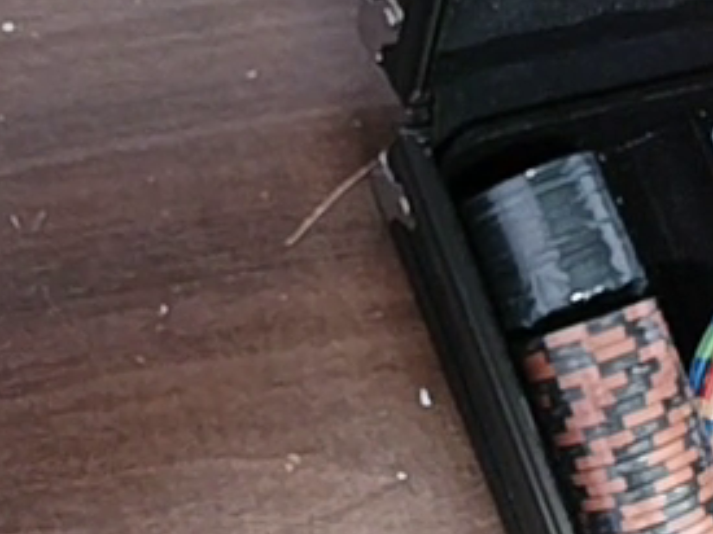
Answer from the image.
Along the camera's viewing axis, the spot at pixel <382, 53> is 20.7 cm out.
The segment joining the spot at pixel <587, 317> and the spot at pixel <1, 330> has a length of 14.4 cm.
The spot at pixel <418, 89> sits 20.1 cm from the camera.
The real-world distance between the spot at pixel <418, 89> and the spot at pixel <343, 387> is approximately 7.8 cm.
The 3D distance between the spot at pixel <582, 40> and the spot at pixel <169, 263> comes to 12.2 cm.
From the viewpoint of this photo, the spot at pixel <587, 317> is 20.7 cm away.
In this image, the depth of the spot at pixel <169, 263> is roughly 22.0 cm.
